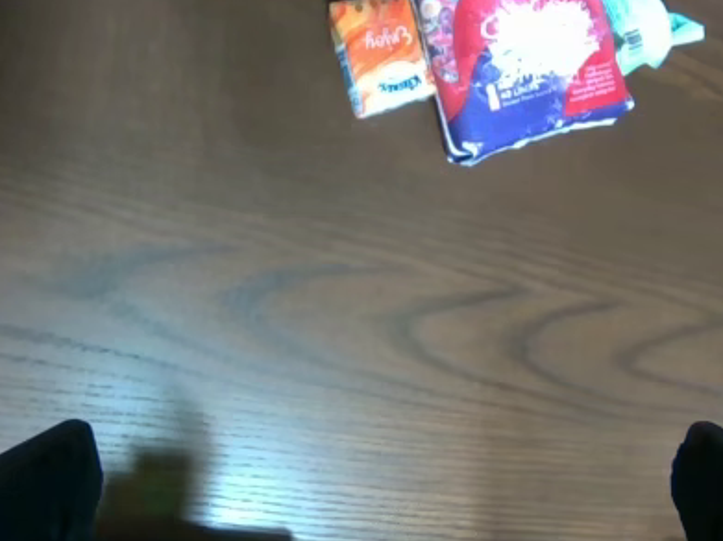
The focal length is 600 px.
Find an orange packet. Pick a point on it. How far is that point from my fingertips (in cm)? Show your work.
Where the fingertips would meet: at (379, 455), depth ~ 9.5 cm
Orange packet: at (374, 23), depth ~ 38.5 cm
Ahead = object depth - fingertip depth = 38.5 - 9.5 = 29.0 cm
Right of the fingertips ~ -0.6 cm
Down from the fingertips ~ -17.5 cm
Total distance = sqrt(ahead**2 + right**2 + down**2) = sqrt(29.0**2 + (-0.6)**2 + (-17.5)**2) = 33.9 cm
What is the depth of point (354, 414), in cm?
42.1
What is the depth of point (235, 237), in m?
0.40
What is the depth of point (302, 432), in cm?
41.1
